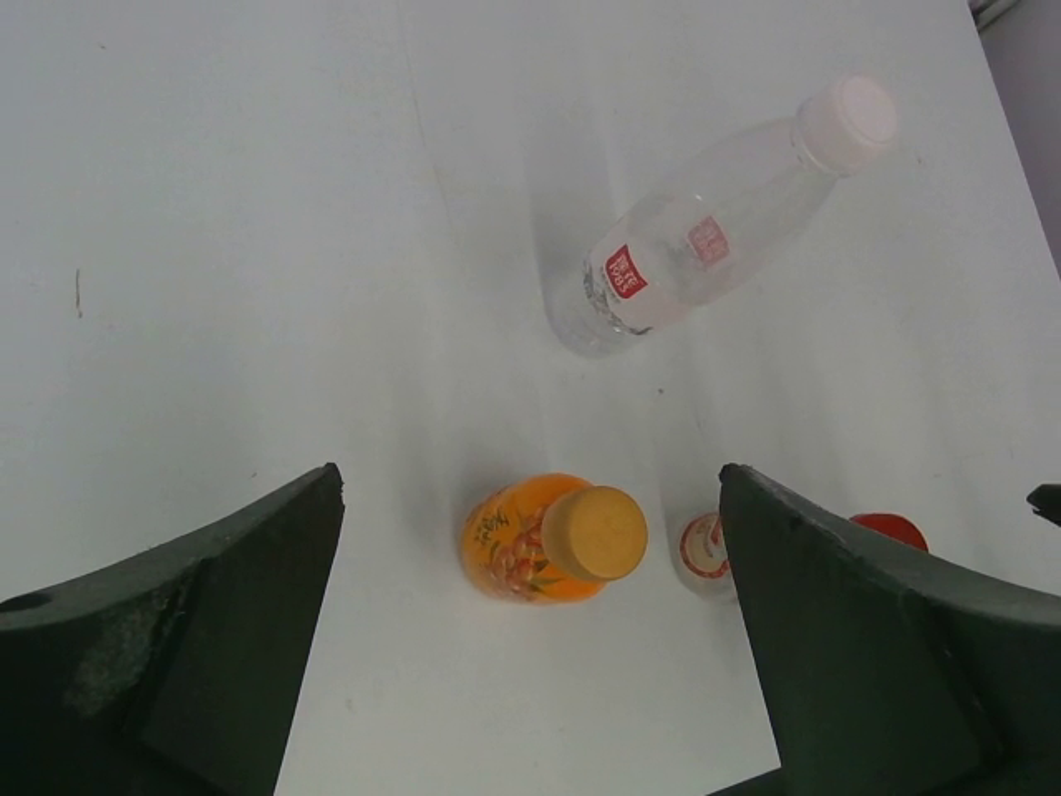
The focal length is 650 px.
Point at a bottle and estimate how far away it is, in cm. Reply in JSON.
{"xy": [720, 219], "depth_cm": 28.5}
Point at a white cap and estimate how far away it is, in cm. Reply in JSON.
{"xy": [849, 123], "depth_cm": 23.1}
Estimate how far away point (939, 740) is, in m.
0.07
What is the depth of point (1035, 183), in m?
0.75
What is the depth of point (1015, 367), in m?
0.60
